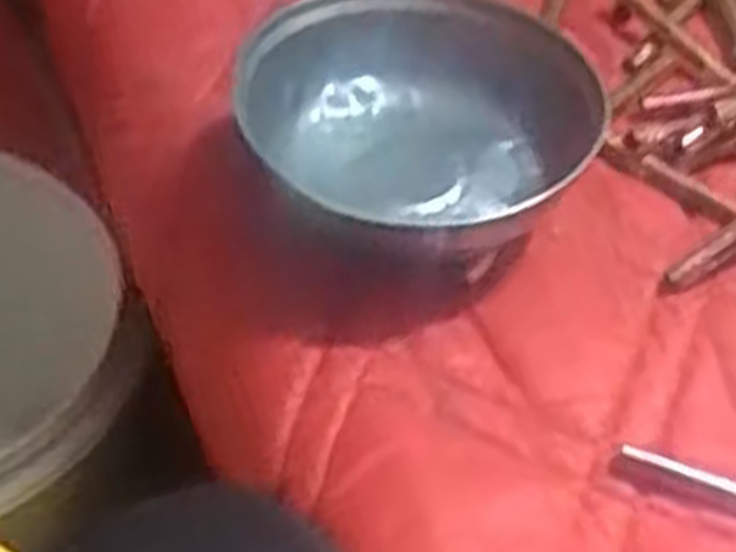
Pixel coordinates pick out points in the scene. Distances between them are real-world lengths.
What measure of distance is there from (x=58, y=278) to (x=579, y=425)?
1.721 feet

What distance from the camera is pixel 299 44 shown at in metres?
0.54

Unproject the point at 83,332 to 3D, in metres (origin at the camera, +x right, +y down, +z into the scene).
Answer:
(-0.198, 0.040, 0.895)

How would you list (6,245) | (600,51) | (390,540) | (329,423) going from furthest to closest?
(6,245) > (600,51) > (329,423) > (390,540)

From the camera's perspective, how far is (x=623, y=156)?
1.754 ft

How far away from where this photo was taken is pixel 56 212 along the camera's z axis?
87.5 centimetres

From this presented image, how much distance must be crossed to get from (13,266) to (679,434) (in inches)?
21.76

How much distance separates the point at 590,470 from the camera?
441 millimetres

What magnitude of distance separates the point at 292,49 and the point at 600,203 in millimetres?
143

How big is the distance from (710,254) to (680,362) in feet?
0.16

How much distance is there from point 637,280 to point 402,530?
15.7 centimetres

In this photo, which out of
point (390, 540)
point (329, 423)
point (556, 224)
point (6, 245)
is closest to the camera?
point (390, 540)

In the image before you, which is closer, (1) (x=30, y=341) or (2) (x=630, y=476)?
(2) (x=630, y=476)

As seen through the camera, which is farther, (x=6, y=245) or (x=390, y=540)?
(x=6, y=245)

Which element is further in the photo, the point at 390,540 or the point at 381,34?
the point at 381,34

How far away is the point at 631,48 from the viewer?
602 millimetres

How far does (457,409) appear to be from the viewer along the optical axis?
451mm

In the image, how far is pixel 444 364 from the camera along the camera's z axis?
46.4cm

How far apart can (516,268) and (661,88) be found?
0.14 meters

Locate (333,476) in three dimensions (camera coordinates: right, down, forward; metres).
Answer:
(-0.012, 0.066, 0.423)

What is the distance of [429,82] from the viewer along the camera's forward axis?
56.0 cm

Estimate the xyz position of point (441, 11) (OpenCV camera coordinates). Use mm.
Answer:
(32, -115, 561)

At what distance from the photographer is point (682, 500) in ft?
1.43
